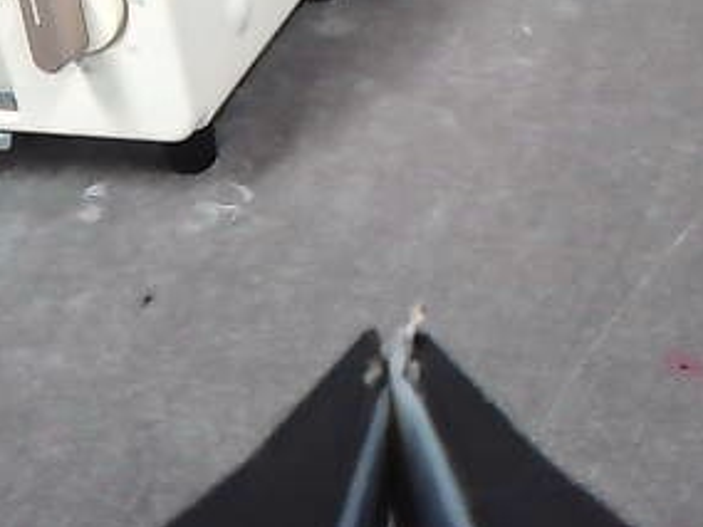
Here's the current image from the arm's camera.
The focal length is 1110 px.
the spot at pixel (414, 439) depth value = 4.2 inches
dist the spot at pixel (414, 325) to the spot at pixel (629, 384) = 2.5 inches
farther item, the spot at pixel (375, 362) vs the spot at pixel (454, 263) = the spot at pixel (454, 263)
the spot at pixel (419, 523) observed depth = 4.2 inches
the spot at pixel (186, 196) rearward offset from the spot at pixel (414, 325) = 2.6 inches
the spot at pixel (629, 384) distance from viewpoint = 11.7 inches
